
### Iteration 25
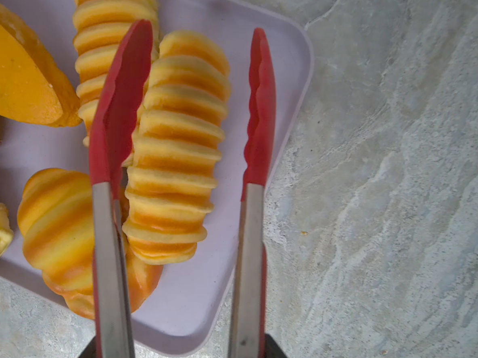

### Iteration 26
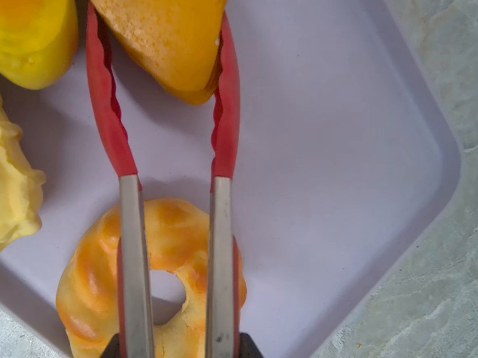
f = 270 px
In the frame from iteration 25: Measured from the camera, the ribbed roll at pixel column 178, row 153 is 0.169 m away.
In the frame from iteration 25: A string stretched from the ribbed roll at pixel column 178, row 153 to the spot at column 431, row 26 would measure 0.215 m.

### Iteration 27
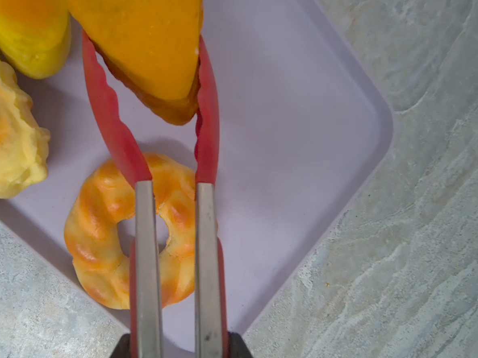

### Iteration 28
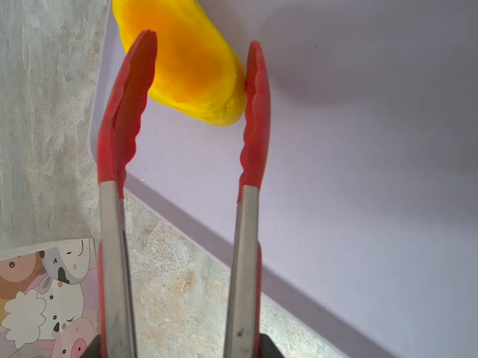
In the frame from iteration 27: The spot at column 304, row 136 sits 0.246 m from the camera.
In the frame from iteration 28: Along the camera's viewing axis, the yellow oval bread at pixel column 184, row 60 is 0.160 m out.
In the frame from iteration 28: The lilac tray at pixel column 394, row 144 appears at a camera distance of 0.153 m.
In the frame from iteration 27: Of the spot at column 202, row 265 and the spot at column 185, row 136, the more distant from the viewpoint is the spot at column 185, row 136.
